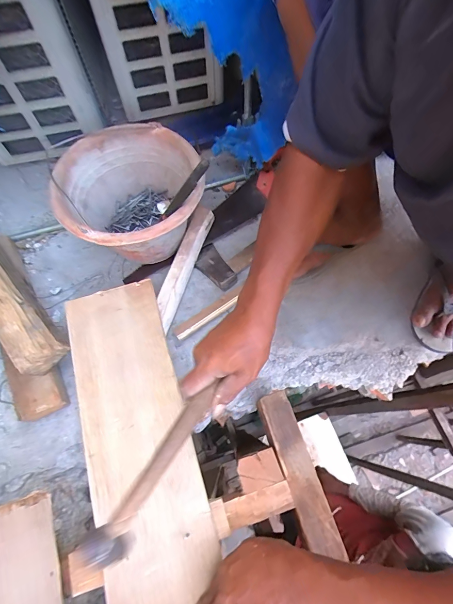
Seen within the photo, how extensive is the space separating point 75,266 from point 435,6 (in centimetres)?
63.7

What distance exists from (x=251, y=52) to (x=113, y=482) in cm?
66.2

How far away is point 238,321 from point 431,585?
0.924 ft

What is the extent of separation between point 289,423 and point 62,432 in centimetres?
37.4

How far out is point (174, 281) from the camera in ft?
1.86

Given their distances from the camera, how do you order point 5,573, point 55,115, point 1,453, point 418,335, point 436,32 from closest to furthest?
point 436,32 → point 5,573 → point 1,453 → point 418,335 → point 55,115

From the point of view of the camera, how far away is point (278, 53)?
48.8cm

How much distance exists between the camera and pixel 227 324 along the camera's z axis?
1.226ft

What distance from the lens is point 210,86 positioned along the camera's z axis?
0.71 metres

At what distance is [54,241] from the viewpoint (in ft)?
2.12

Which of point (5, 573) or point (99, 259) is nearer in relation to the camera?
point (5, 573)

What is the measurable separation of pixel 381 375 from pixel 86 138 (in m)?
0.69

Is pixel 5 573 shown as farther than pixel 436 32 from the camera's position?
Yes

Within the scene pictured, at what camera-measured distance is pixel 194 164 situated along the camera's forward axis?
549mm

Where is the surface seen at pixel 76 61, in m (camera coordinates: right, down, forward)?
(-0.264, -0.422, 0.539)

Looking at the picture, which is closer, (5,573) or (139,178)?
(5,573)

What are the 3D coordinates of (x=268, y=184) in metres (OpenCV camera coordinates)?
(0.090, -0.250, 0.654)

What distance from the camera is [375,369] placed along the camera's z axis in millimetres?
589

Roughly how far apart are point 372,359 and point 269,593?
16.19 inches

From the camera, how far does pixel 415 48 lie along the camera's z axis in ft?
0.65

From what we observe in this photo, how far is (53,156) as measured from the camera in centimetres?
71.3

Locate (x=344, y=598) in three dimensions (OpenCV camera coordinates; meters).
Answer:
(0.104, 0.262, 0.271)

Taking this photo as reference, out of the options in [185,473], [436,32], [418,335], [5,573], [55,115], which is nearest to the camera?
[436,32]
